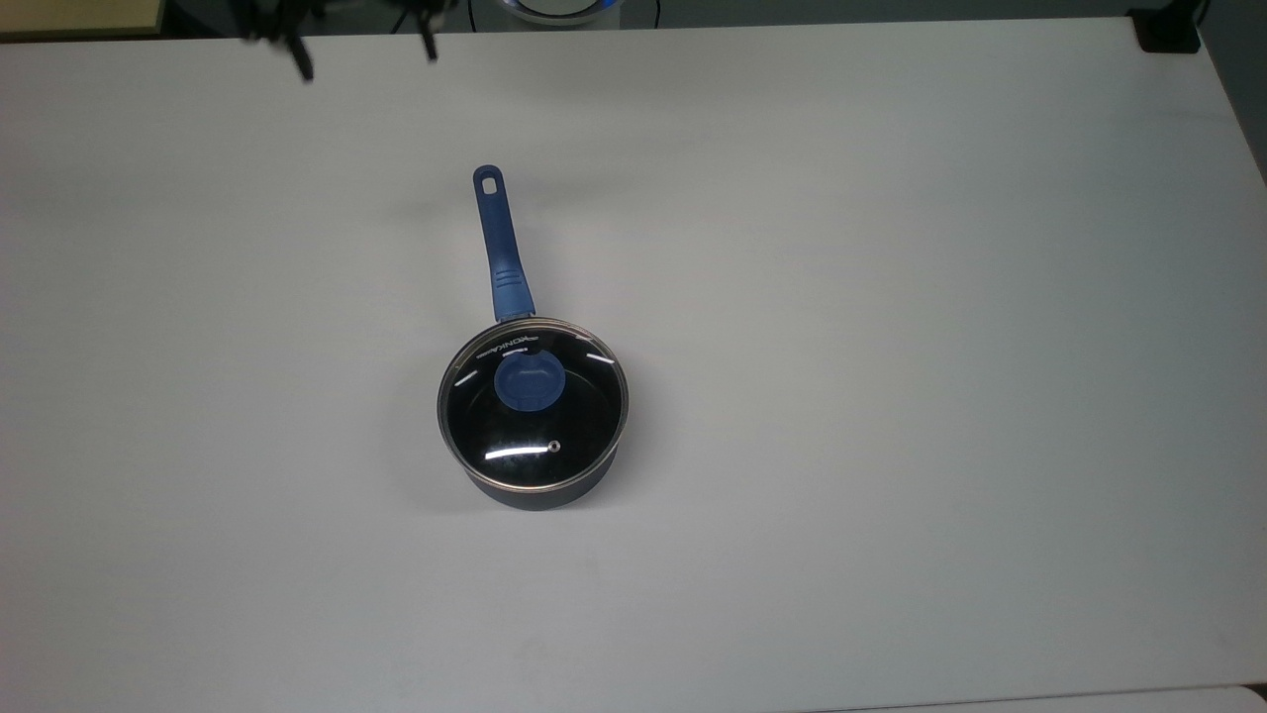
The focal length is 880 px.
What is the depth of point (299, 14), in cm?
59.5
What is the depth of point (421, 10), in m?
0.62
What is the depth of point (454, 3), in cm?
61.6
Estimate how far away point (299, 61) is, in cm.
63.5
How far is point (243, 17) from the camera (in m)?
0.59
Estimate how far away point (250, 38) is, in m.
0.61
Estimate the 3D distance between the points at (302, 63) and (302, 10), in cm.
5.2
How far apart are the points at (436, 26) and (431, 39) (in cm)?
1.1
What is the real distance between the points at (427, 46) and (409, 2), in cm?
4.0
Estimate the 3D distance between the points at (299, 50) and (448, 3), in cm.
11.7
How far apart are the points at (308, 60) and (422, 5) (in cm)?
10.6
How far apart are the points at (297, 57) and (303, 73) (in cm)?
1.4
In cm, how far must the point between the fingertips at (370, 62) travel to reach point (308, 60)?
4.5
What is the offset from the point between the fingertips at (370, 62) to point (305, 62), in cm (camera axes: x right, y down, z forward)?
-4.3, 0.6, -1.7
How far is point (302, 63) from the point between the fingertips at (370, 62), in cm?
4.9
